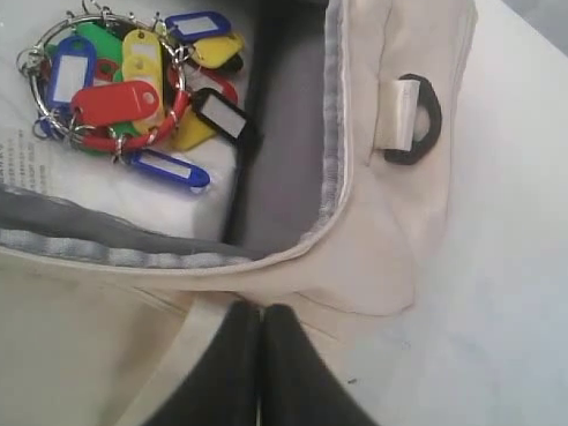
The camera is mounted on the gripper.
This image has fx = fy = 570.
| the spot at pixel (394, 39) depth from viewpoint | 314 mm |
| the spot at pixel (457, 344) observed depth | 447 mm |
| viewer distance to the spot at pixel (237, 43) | 362 mm |
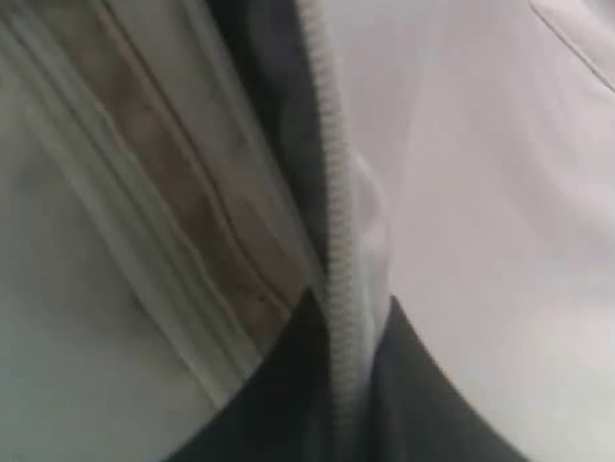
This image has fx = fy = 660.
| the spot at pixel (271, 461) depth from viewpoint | 70 mm |
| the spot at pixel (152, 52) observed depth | 131 mm |
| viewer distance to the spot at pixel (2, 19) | 122 mm |
